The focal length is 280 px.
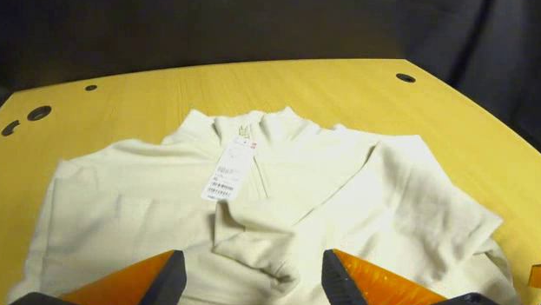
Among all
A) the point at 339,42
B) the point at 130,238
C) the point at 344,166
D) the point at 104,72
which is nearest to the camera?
the point at 130,238

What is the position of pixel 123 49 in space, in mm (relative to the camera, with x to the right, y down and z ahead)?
(-294, -233, 467)

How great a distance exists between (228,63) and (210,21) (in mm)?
139

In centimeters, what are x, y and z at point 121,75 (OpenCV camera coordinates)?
(-33.5, -19.4, 53.8)

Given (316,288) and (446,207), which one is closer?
(316,288)

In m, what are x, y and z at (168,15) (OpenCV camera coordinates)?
(-0.188, -0.289, 0.435)

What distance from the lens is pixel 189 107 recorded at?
1.463ft

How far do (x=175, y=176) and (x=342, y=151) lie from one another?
0.705 ft

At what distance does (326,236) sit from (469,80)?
31.83 inches

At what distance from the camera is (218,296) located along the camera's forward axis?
7.57 inches

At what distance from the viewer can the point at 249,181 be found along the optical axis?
0.319 metres

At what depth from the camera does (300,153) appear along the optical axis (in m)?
0.355

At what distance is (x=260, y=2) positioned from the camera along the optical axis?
466 mm

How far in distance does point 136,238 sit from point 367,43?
0.696 meters

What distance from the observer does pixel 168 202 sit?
0.279 metres

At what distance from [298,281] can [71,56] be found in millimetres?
587

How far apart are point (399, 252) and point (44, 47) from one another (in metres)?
0.677

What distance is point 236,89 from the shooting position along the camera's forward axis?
0.505 m

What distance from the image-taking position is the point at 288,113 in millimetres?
425

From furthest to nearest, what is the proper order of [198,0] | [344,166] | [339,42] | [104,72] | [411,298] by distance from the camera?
[339,42]
[104,72]
[198,0]
[344,166]
[411,298]

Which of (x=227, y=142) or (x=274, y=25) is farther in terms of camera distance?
(x=274, y=25)

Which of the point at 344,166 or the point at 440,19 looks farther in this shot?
the point at 440,19

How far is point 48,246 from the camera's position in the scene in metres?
0.192
